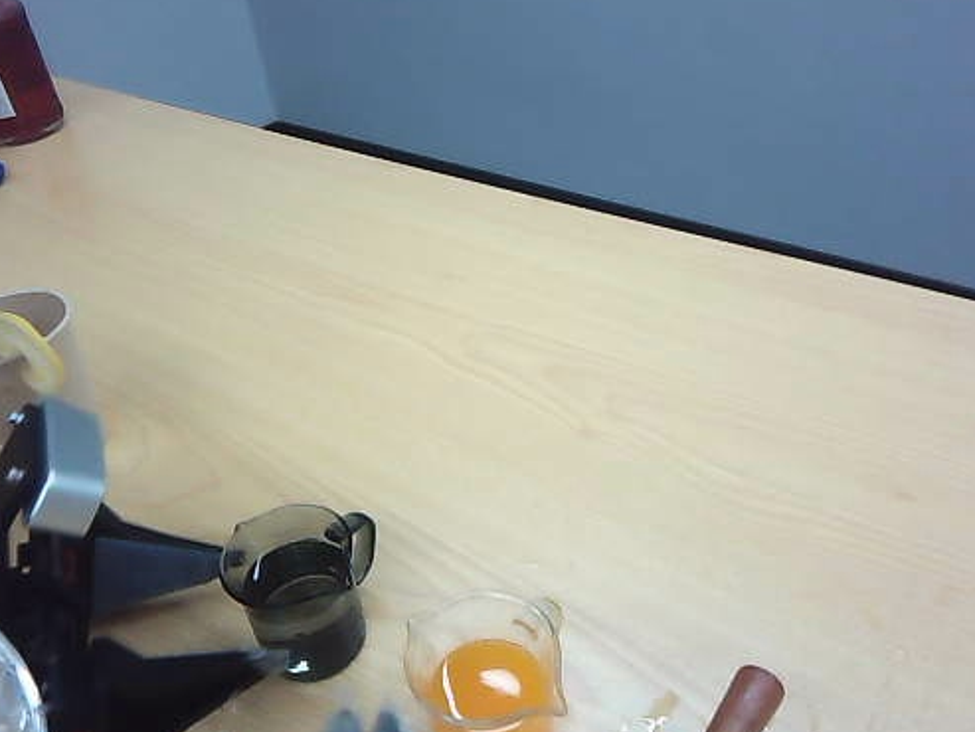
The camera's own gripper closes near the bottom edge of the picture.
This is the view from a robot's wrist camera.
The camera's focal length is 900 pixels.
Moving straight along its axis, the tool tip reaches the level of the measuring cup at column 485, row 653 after nineteen centimetres.
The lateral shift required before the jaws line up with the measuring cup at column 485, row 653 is two centimetres to the right.
